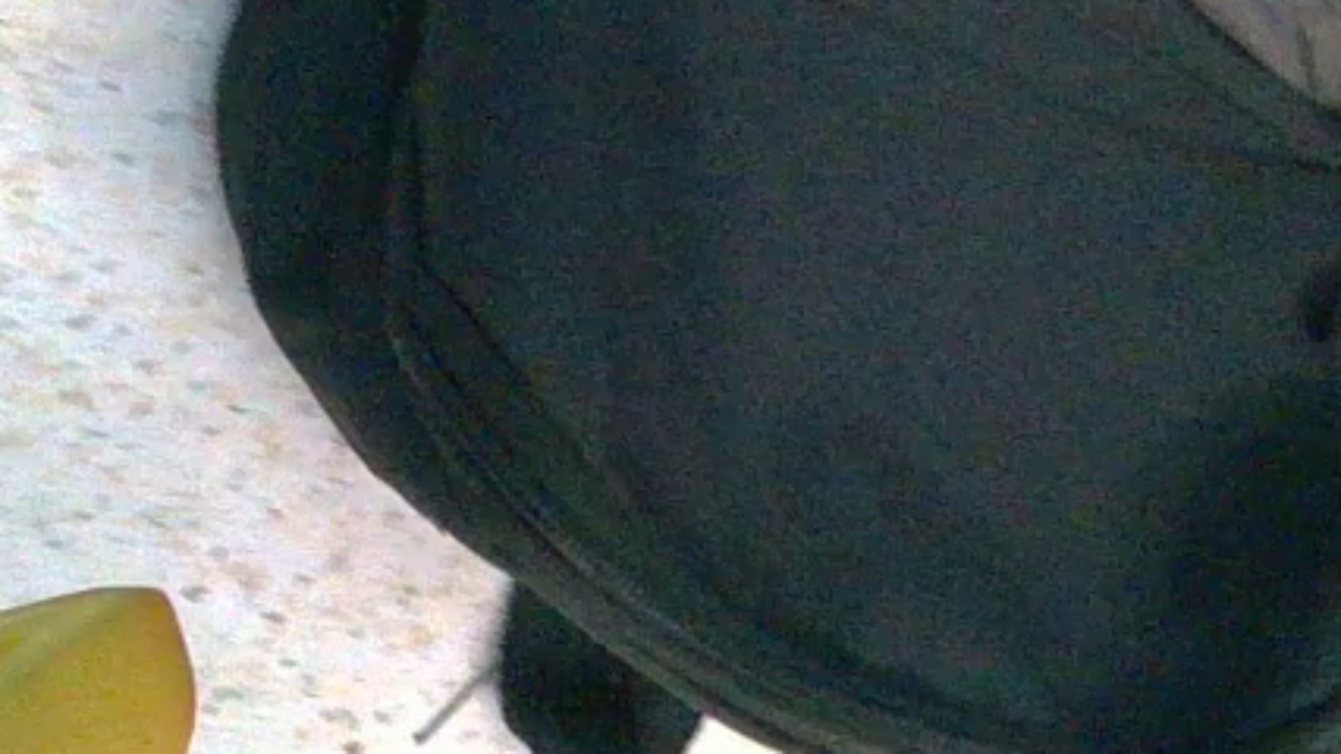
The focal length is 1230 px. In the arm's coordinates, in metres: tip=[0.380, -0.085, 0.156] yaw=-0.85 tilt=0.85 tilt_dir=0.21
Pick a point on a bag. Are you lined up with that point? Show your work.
Bag: pixel (943, 186)
Going straight down, the gripper lands at: (382, 579)
Offset right in the image ≈ 0.109 m
Offset up in the image ≈ 0.082 m
Image right, in the arm's axes = (cos(yaw), sin(yaw)) = (cos(-0.85), sin(-0.85)) = (0.660, -0.751)
Image up, in the arm's axes = (-sin(yaw), cos(yaw)) = (0.751, 0.660)
Move = offset right × image right + offset up × image up = 0.109 × (0.660, -0.751) + 0.082 × (0.751, 0.660) = (0.134, -0.028) m
New position = tip + move = (0.380, -0.085) + (0.134, -0.028) = (0.514, -0.113) m
Length of the move = √(0.134² + (-0.028)²) = 0.137 m
Lined up (within 0.02 m)? 0.137 ≥ 0.02, so no
